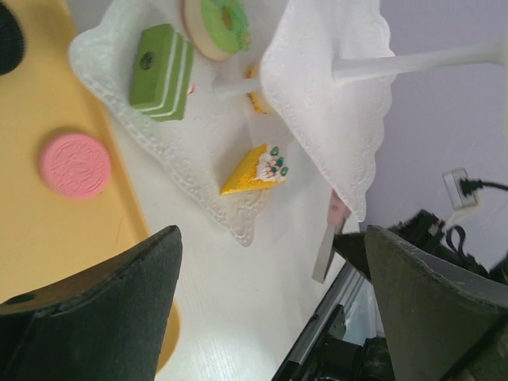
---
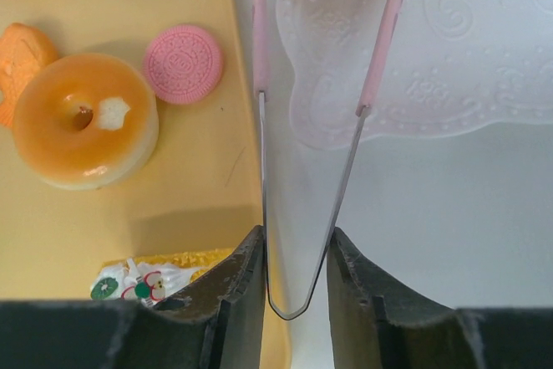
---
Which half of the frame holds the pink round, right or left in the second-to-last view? left
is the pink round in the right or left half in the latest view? left
